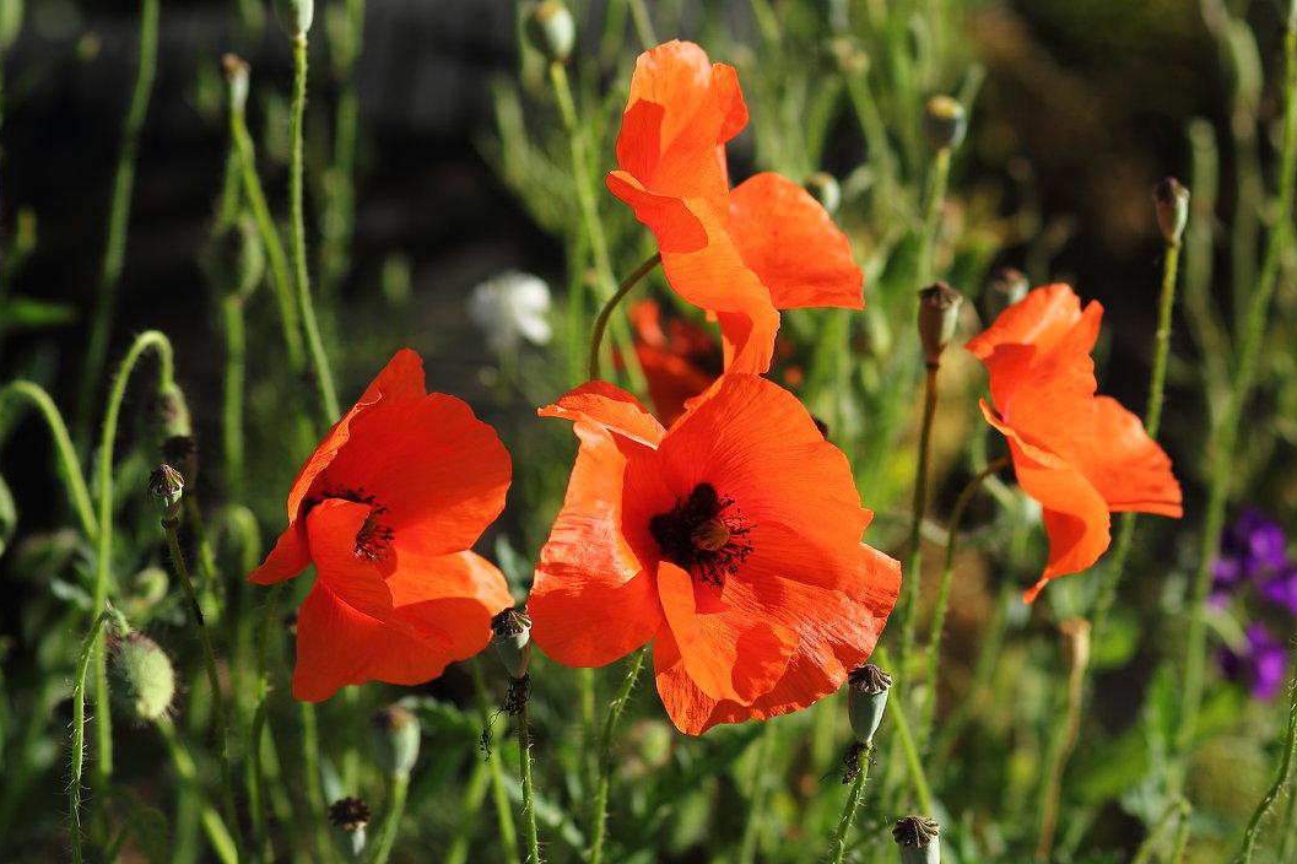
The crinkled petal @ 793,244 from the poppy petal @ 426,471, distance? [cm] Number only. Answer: 9.1
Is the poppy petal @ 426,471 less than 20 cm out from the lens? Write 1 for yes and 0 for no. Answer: 0
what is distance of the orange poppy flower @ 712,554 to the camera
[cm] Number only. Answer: 42.7
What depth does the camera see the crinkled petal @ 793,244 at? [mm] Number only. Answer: 458
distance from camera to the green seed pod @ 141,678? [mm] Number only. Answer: 457
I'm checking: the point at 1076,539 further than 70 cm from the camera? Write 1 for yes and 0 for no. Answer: 0
